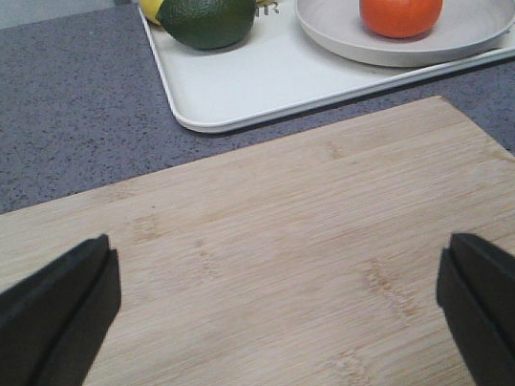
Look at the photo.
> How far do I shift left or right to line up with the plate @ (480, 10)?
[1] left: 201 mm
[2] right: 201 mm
[2] right: 201 mm
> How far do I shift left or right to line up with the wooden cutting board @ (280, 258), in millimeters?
Right: 3 mm
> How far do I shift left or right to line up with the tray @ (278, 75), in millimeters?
Right: 5 mm
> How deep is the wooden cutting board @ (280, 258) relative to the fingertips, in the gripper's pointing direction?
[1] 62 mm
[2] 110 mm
[2] 110 mm
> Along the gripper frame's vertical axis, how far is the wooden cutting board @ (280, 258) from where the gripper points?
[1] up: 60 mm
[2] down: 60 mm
[2] down: 60 mm
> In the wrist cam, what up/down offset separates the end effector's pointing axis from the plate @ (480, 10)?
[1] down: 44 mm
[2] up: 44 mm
[2] up: 44 mm
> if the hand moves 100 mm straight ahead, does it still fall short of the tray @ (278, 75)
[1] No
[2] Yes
[2] Yes
